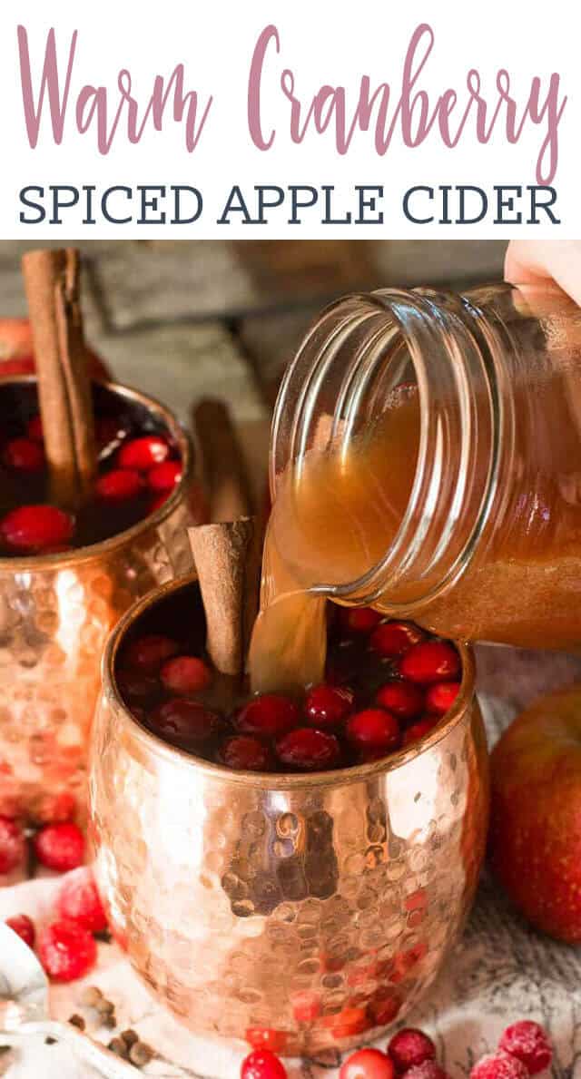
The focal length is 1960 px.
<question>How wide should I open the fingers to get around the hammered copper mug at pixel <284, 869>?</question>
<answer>About 9 centimetres across.</answer>
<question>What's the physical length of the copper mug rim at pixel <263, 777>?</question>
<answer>Looks like 7 centimetres.</answer>
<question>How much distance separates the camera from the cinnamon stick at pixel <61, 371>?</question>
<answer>It's about 52 centimetres away.</answer>
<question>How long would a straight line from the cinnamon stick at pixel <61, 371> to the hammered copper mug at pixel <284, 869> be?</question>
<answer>Straight line: 16 centimetres.</answer>
